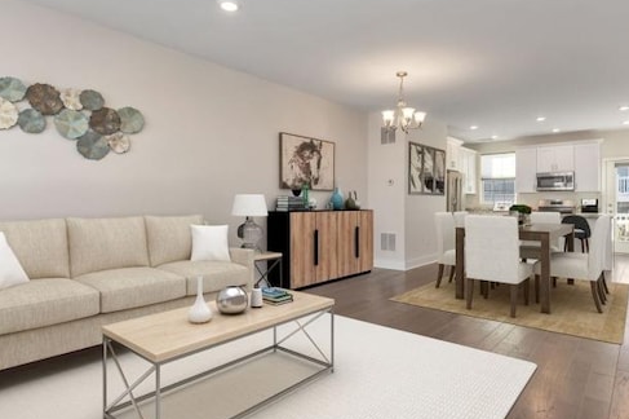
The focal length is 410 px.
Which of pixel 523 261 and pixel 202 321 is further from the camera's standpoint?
pixel 523 261

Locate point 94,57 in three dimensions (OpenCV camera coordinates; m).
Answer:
(-1.90, -1.32, 3.56)

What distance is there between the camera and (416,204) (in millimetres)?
6752

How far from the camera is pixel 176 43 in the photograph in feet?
12.9

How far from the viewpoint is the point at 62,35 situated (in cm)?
337

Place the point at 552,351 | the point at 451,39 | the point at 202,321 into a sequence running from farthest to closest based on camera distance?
1. the point at 451,39
2. the point at 552,351
3. the point at 202,321

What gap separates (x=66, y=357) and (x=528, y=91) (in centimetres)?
573

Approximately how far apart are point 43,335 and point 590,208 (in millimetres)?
8851

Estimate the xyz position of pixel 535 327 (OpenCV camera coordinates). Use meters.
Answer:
(1.91, 1.02, 3.50)

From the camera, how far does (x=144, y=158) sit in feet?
12.9

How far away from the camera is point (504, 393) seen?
2.34 m

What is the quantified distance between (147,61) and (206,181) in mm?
1303

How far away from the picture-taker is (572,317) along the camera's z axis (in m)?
3.75

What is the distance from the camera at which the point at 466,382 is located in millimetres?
2490

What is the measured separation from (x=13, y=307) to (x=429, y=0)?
3.33 m

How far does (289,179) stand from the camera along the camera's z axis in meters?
5.33

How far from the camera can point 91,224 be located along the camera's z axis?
11.0 ft

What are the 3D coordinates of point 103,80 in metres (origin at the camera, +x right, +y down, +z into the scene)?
(-1.85, -1.14, 3.63)

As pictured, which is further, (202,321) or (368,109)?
(368,109)

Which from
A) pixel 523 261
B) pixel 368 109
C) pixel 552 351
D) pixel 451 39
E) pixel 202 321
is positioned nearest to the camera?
pixel 202 321

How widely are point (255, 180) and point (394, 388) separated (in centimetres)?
312

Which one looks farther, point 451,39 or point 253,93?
point 253,93

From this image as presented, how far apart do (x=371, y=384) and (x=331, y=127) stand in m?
4.17
